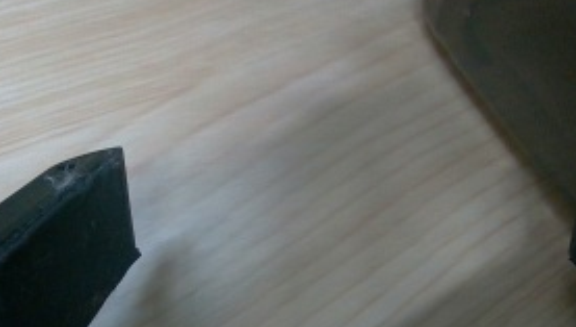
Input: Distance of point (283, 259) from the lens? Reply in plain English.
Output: The range from the camera to point (283, 259) is 4.3 inches.
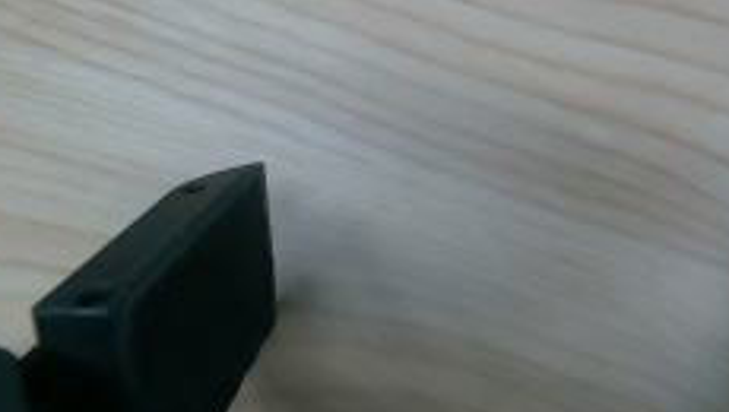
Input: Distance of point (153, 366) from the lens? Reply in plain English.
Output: The range from the camera to point (153, 366) is 2.6 inches.
